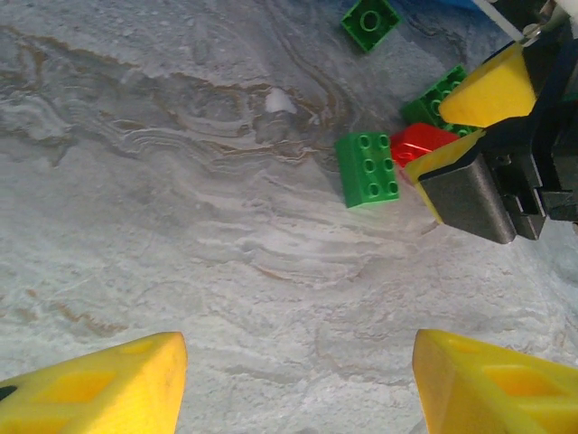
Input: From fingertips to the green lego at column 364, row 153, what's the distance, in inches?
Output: 6.6 inches
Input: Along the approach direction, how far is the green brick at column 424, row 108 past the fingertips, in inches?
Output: 7.9 inches
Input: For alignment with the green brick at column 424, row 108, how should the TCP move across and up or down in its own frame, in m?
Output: 0.093 metres to the right, then 0.032 metres up
